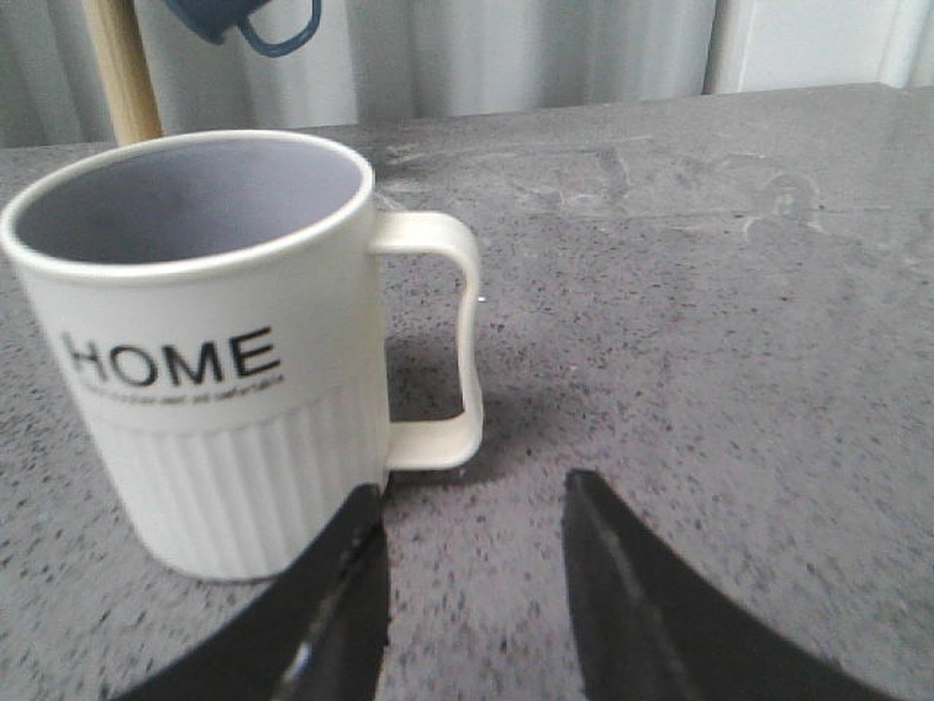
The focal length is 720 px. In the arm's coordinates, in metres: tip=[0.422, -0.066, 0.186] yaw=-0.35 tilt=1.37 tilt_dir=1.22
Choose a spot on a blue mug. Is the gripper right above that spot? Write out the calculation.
Blue mug: pixel (241, 22)
Where the gripper would land: below the picture
Error right in the picture ≈ -0.100 m
Error up in the picture ≈ 0.271 m
Picture right, in the arm's axes = (cos(yaw), sin(yaw)) = (cos(-0.35), sin(-0.35)) = (0.939, -0.343)
Picture up, in the arm's axes = (-sin(yaw), cos(yaw)) = (0.343, 0.939)
Move = error right * picture right + error up * picture up = -0.100 * (0.939, -0.343) + 0.271 * (0.343, 0.939) = (-0.001, 0.289) m
New position = tip + move = (0.422, -0.066) + (-0.001, 0.289) = (0.421, 0.223) m
Distance to move = sqrt((-0.001)^2 + 0.289^2) = 0.289 m
Lined up (within 0.02 m)? 0.289 >= 0.02, so no
